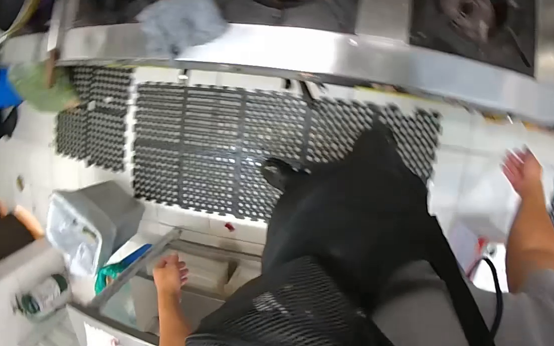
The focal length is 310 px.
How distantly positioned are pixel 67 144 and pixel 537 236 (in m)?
1.956

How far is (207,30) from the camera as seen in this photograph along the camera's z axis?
51.3 cm

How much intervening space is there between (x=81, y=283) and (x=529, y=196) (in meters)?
2.224

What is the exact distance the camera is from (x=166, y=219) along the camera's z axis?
59.19 inches

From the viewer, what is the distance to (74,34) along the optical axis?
602 millimetres

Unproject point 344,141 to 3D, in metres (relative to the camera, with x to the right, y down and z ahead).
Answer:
(0.293, -0.138, 1.314)

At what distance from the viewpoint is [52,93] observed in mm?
1321

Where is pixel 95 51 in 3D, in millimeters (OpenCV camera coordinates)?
(-475, -291, 638)

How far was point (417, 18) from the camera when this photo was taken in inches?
18.40

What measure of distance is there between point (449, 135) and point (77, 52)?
1.435 metres

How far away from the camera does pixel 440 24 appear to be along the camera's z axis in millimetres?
459

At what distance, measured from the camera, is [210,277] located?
123.1 centimetres

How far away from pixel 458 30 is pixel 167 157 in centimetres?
129.4

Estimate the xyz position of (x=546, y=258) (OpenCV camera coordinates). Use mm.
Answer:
(386, 137, 312)

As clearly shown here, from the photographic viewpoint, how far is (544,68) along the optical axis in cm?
42.6

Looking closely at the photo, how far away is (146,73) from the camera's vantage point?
4.328 ft

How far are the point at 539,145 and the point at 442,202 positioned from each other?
23.39 inches
